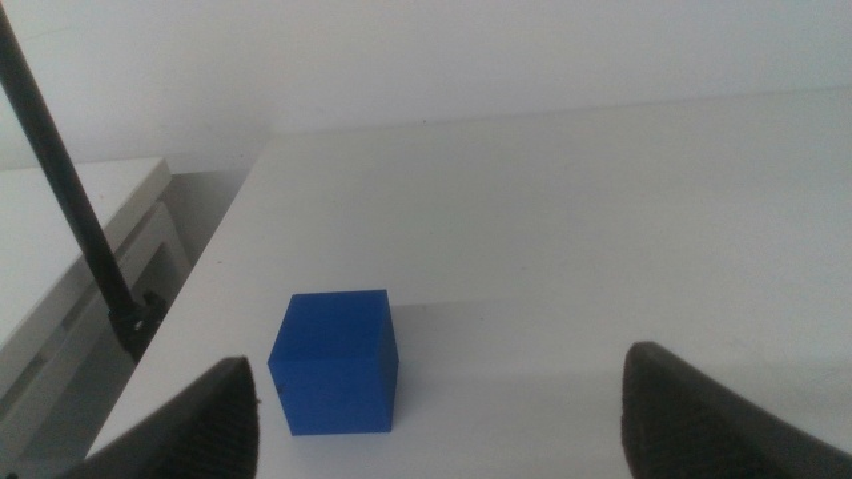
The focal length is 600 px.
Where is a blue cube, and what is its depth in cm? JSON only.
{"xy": [333, 358], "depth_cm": 25.1}
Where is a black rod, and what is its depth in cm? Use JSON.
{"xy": [16, 75], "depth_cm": 36.0}
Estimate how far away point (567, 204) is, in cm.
44.7
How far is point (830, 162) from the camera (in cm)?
46.2
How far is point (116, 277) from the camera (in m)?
0.428
